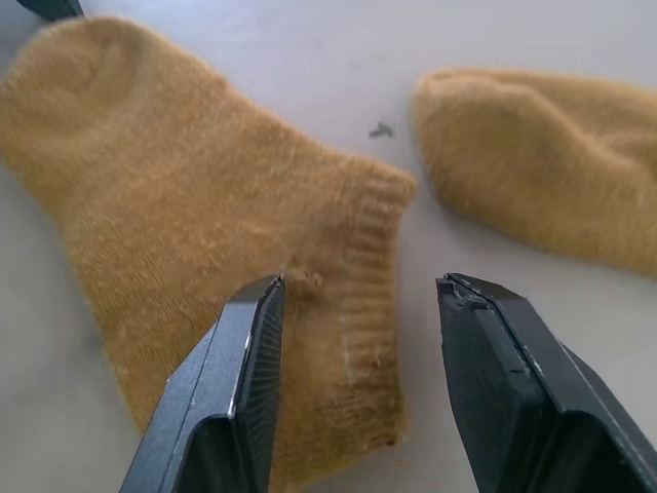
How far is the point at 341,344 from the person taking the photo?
0.096 m

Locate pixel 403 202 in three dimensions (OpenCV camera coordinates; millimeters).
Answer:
(22, -12, 110)

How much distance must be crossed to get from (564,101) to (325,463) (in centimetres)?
13.7

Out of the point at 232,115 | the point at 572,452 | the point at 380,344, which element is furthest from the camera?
the point at 232,115

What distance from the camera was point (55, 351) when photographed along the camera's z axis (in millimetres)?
115

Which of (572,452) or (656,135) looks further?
(656,135)

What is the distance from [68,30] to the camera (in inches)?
5.44

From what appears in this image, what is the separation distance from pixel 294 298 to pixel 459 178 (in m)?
0.062

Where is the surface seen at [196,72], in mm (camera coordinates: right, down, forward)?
(-42, -58, 134)

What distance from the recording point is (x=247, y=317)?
7.4cm

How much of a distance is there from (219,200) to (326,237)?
1.32 inches

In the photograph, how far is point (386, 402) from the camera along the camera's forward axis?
0.090 m

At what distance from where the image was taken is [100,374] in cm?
11.3

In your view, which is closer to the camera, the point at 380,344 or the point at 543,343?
the point at 543,343

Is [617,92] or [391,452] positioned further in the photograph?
[617,92]

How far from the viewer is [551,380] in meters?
0.060

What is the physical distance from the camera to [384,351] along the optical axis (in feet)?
0.312

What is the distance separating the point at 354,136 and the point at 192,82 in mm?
57

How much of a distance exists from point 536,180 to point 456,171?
0.023 meters

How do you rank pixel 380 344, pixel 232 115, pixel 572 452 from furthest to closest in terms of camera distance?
pixel 232 115, pixel 380 344, pixel 572 452

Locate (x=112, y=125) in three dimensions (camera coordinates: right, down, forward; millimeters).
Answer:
(-66, -38, 127)

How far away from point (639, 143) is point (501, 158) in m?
0.048

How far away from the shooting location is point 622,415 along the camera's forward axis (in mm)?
57
